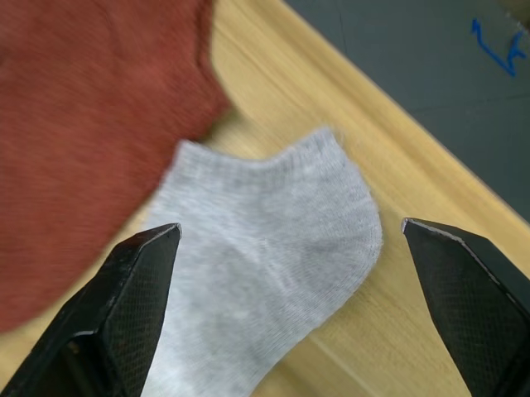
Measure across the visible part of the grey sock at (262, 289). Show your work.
Physical span ≈ 9.6 cm
Endpoints: (262, 160), (262, 378)
Span in pixels = 378 - 160 = 218 px
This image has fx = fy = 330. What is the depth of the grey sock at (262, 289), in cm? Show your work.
Distance = focal length × physical span / span in pixels = 330 × 9.6 / 218 = 14.5 cm
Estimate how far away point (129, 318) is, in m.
0.066
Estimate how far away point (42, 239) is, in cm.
13.8
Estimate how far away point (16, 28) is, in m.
0.140
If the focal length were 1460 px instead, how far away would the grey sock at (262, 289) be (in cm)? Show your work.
Distance = focal length × physical span / span in pixels = 1460 × 9.6 / 218 = 64.3 cm
